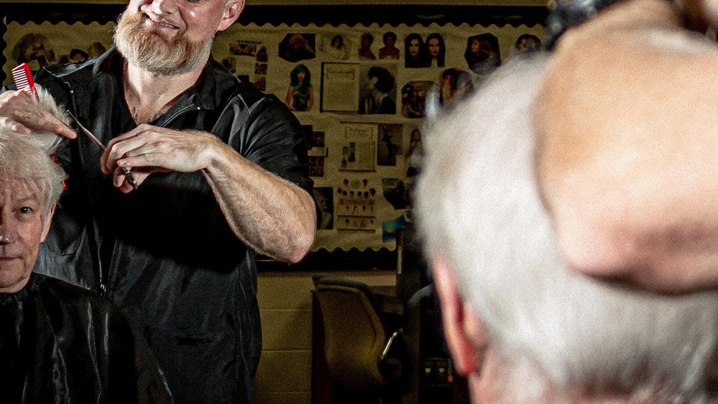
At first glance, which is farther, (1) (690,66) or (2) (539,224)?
(2) (539,224)

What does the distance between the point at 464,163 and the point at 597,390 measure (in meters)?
0.20

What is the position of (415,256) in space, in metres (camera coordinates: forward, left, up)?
(3.79, -0.24, -0.23)

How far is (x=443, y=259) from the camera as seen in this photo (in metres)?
0.72

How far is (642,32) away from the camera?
538 millimetres

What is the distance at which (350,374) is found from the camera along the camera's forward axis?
4400 millimetres

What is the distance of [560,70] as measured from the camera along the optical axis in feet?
1.74

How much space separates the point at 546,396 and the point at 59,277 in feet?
4.58

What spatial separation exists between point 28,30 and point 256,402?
7.76ft

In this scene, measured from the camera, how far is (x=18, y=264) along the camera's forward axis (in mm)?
1714

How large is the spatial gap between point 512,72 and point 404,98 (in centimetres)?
439

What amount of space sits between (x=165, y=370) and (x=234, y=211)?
408 mm

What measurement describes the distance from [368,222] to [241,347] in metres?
3.16

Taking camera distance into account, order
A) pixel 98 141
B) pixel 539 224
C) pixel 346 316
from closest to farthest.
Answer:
pixel 539 224, pixel 98 141, pixel 346 316

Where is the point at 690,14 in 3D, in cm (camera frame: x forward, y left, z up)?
(61, -22, 13)

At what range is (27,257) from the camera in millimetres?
1719

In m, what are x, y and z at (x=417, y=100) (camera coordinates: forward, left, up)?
(5.07, -0.33, 0.58)

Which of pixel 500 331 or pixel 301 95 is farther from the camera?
pixel 301 95

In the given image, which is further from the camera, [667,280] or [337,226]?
[337,226]

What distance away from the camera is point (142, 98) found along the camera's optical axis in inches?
76.8

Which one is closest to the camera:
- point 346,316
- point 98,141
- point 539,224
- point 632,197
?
point 632,197

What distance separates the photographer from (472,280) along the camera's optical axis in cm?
68

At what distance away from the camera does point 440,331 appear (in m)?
3.95
